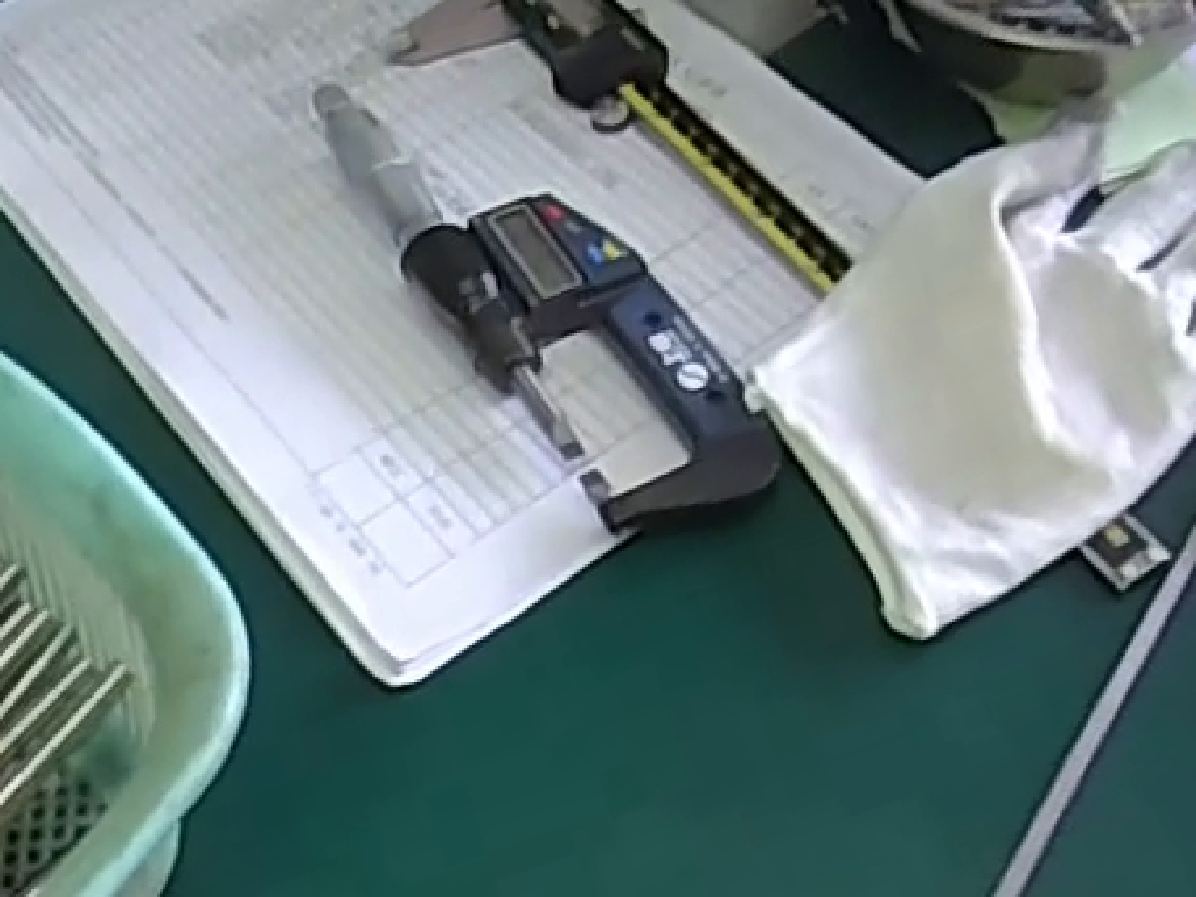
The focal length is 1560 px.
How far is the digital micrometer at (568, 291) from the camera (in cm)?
43.7
